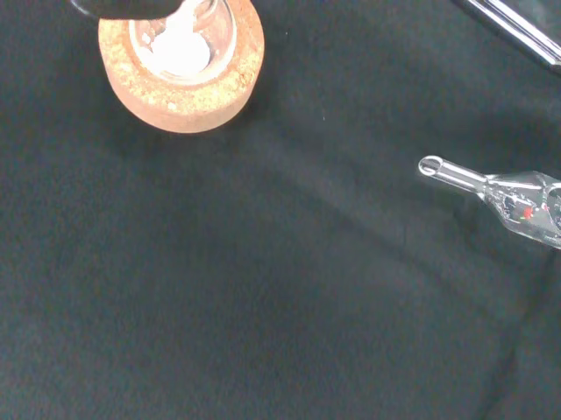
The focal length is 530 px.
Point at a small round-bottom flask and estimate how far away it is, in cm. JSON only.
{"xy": [184, 69], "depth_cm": 25.6}
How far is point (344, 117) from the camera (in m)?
0.302
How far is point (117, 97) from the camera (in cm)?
27.6
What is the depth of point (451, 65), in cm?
32.4
